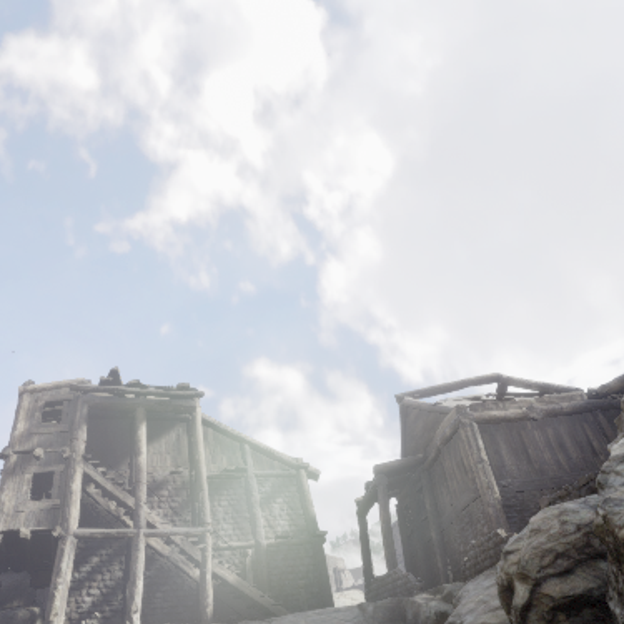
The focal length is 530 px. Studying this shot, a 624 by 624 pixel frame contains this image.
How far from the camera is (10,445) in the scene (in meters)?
18.5

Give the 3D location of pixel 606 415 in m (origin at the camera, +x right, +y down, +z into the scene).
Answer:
(10.48, 3.74, 20.23)

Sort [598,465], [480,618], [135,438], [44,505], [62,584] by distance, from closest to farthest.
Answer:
[480,618] < [62,584] < [44,505] < [598,465] < [135,438]

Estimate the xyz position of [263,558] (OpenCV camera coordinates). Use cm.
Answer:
(-202, 977, 2120)

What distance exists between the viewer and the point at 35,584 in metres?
23.4

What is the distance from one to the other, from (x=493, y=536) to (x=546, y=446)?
6.60 metres

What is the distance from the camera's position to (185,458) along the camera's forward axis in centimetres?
2271

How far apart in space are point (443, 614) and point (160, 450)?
43.0 feet

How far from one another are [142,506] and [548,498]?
13382mm

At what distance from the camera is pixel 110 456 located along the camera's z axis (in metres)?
21.6

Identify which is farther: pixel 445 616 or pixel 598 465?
pixel 598 465

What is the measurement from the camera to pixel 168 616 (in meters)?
19.0

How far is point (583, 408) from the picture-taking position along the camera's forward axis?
2017 cm

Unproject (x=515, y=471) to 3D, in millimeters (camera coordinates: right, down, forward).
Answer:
(6643, 5346, 18493)

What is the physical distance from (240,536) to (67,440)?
25.8 feet

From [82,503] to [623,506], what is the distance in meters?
19.9

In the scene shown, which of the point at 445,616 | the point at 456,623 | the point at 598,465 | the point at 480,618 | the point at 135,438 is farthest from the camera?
the point at 135,438

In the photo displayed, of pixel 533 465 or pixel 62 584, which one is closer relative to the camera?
pixel 62 584

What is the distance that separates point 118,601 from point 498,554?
1323cm

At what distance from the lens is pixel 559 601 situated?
23.0 ft

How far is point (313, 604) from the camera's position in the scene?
21106mm

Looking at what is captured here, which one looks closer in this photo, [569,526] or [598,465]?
[569,526]

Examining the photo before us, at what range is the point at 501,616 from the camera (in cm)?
1032
